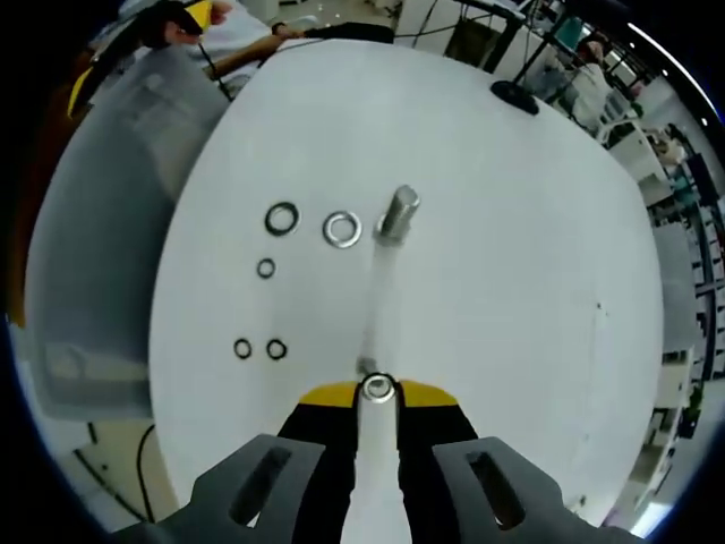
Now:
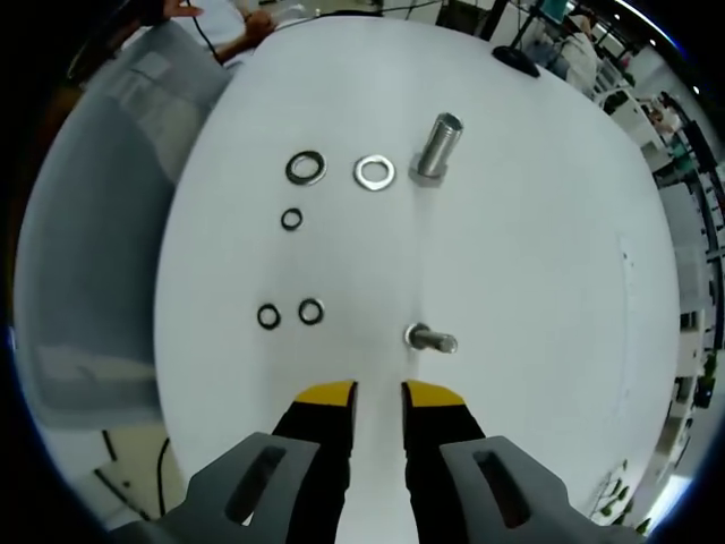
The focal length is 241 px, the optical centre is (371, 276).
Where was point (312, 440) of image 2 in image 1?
on the gripper
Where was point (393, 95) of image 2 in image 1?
[374, 143]
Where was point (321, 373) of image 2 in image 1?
[282, 398]
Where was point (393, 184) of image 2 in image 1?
[359, 242]
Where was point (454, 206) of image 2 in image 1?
[412, 266]
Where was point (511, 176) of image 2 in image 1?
[478, 232]
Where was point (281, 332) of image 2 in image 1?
[252, 362]
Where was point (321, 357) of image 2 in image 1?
[283, 386]
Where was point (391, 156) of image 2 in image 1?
[359, 215]
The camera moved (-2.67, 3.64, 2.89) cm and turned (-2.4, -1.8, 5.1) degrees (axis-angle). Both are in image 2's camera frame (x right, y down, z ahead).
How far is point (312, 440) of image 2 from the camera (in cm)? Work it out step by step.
In image 1: it moves with the camera, so can't triangulate
Estimated depth ~ 6.5 cm
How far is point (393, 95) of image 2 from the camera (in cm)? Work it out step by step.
In image 1: (374, 143)
Lens distortion: too large to triangulate
Estimated depth ~ 20.7 cm
